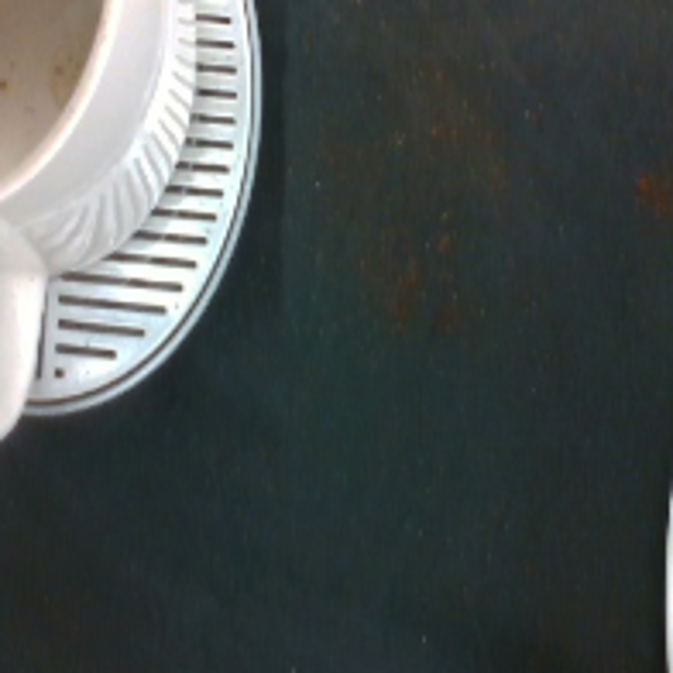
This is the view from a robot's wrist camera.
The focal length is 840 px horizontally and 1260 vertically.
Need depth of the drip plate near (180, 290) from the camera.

0.292m.

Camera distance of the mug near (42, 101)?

0.285m.

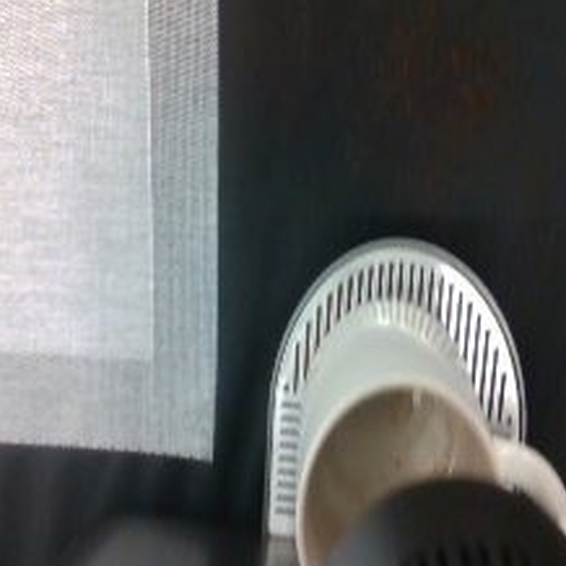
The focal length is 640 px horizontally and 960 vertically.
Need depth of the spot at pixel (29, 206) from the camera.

0.401m.

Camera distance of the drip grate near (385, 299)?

0.361m.

